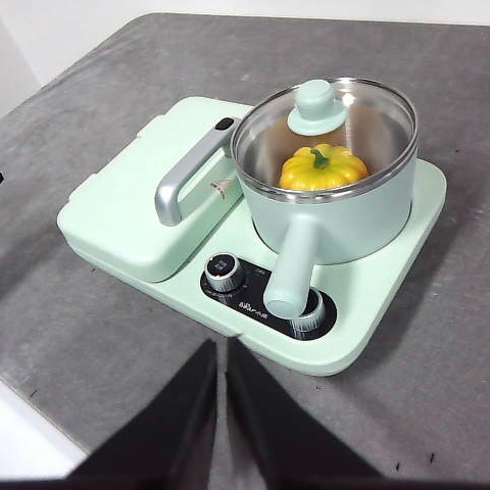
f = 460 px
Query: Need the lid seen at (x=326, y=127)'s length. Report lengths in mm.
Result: 152
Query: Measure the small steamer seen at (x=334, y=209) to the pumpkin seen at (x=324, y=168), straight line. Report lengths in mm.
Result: 72
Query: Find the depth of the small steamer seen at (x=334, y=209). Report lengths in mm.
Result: 361
